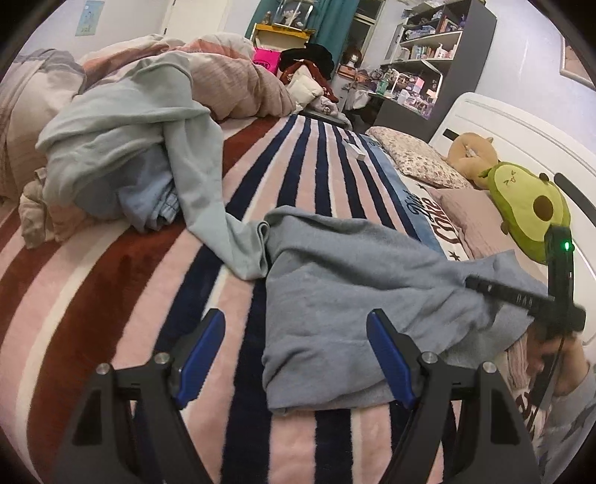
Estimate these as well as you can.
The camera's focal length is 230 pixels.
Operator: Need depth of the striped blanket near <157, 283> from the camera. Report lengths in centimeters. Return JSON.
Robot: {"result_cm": 19.3}
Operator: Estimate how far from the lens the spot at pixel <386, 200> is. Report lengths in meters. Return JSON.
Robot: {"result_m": 0.523}
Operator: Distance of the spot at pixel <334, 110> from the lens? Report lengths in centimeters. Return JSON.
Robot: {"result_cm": 160.1}
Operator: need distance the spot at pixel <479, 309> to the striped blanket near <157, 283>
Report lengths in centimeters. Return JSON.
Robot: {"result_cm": 34.8}
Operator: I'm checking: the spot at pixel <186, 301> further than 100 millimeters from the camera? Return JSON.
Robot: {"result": true}
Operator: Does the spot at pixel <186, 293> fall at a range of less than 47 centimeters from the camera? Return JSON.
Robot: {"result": true}
